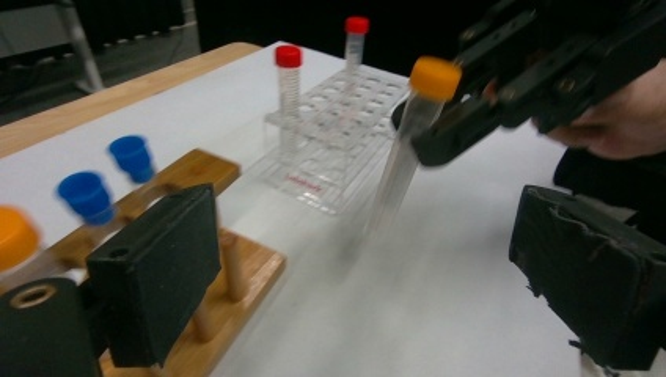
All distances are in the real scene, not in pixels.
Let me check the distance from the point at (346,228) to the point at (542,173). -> 251 mm
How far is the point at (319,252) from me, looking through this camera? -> 273 mm
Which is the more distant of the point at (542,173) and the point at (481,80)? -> the point at (542,173)
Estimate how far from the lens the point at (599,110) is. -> 171 mm
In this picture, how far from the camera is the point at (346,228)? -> 296 mm
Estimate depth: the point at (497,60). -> 181 mm
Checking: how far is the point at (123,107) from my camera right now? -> 447 mm
